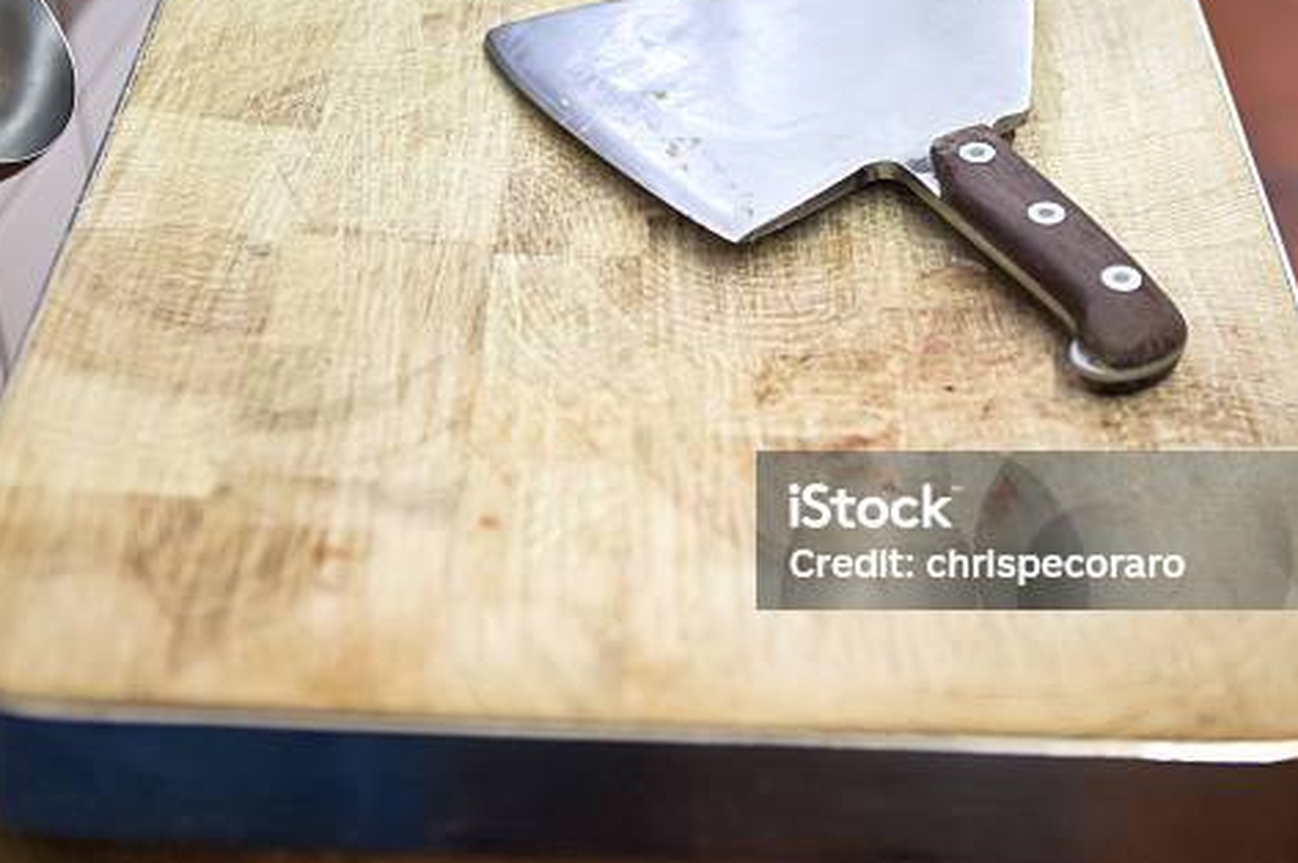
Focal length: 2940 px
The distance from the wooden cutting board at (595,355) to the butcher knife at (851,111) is 163 mm.
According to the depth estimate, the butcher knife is 1131 mm from the camera.
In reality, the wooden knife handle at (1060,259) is 34 mm wide.
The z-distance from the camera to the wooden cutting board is 1040 mm.
